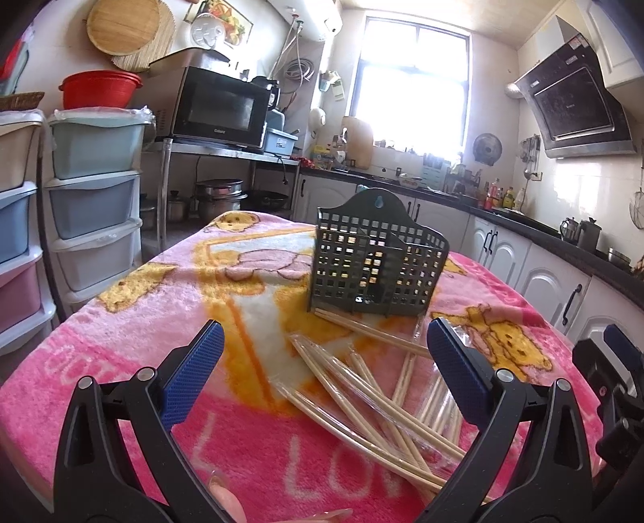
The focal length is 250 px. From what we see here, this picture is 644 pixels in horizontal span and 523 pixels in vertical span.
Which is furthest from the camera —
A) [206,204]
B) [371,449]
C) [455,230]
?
[455,230]

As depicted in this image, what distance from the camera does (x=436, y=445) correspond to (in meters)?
0.133

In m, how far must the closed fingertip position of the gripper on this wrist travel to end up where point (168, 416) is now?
0.091

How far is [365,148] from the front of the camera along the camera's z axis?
6.685 feet

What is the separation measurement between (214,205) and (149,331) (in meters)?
0.901

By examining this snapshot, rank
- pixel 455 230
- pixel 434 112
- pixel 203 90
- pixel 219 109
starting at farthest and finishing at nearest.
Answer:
pixel 434 112 → pixel 455 230 → pixel 219 109 → pixel 203 90

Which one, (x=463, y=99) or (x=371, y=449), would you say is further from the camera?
(x=463, y=99)

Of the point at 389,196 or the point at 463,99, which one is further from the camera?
the point at 463,99

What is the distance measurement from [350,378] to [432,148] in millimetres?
2303

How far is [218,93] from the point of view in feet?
2.262

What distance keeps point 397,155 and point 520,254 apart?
5.015 ft

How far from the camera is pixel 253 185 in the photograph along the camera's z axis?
1.830m

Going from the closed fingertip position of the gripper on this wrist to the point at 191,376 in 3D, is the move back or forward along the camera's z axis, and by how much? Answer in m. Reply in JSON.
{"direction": "back", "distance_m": 0.058}

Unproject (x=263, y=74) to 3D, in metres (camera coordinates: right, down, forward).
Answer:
(-0.429, -1.357, 1.449)

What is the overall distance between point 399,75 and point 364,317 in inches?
99.27

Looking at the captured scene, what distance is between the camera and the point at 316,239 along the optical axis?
0.286 m

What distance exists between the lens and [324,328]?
0.928 ft

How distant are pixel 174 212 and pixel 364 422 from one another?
3.661ft

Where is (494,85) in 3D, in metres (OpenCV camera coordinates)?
(1.670, -1.659, 1.510)

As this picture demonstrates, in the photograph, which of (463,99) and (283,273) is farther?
(463,99)

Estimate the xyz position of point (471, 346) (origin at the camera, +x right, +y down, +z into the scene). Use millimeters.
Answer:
(205, 122, 276)

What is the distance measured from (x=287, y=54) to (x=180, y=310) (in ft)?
6.880

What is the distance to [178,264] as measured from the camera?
36.3cm

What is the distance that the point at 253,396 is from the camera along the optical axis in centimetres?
17.3

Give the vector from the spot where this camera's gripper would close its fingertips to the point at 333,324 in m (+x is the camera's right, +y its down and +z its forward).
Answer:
(0.015, 0.047, 0.162)

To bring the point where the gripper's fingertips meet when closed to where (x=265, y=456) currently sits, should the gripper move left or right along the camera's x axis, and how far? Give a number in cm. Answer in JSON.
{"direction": "left", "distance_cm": 3.7}

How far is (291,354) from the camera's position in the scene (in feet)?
0.761
